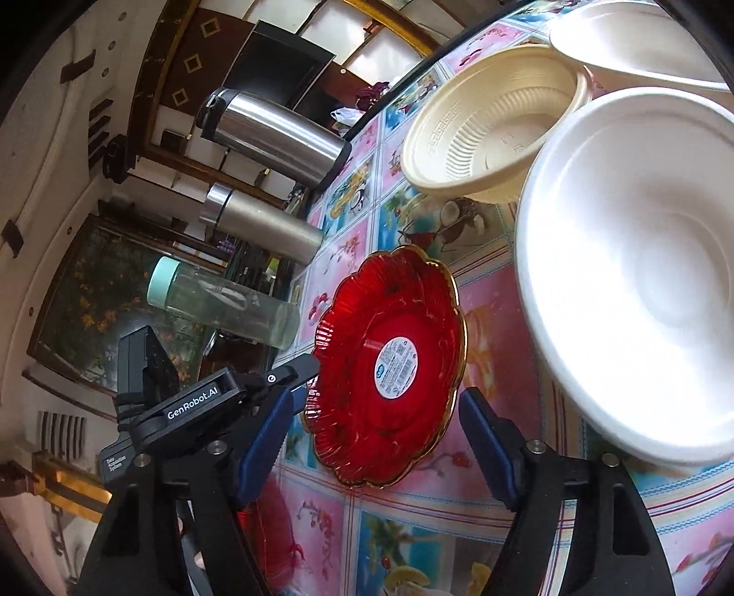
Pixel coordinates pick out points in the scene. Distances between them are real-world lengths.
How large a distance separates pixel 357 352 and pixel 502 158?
190 mm

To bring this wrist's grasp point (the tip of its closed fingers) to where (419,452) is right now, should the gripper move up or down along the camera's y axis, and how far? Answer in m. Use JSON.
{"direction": "down", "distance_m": 0.029}

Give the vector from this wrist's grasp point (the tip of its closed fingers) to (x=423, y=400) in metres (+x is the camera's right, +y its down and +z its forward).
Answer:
(0.028, 0.015, 0.033)

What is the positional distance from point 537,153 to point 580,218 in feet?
0.108

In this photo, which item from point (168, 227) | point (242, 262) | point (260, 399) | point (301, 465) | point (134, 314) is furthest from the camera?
point (168, 227)

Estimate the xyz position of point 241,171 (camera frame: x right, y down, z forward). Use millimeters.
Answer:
(-1372, -1490, 2417)

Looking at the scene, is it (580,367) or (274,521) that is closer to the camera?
(580,367)

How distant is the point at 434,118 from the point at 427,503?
26.6 cm

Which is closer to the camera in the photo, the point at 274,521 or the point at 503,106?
the point at 503,106

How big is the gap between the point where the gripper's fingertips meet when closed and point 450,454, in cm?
5.6

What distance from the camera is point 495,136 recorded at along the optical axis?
170 mm

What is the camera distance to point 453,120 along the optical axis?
180 millimetres

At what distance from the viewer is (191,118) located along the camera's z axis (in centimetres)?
174.6

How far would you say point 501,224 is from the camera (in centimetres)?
15.5

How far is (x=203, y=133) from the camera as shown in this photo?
37.5 centimetres

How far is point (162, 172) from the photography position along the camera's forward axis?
83.61 inches

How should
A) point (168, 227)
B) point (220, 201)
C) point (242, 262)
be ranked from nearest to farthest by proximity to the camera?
point (220, 201)
point (242, 262)
point (168, 227)

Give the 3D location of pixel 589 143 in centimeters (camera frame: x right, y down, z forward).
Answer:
(8.3, -6.6, 7.0)

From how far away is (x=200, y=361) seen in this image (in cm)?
262.5

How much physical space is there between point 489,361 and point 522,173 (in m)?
0.094

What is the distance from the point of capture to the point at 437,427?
0.119 metres

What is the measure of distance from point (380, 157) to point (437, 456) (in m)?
0.361

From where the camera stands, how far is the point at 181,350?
2523 mm

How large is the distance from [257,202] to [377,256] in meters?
0.257

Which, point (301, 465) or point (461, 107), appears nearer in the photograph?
point (461, 107)

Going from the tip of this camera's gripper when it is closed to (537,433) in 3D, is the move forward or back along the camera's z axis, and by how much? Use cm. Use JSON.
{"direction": "back", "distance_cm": 2.7}

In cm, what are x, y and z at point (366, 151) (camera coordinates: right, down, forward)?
(-1.3, -26.4, 40.2)
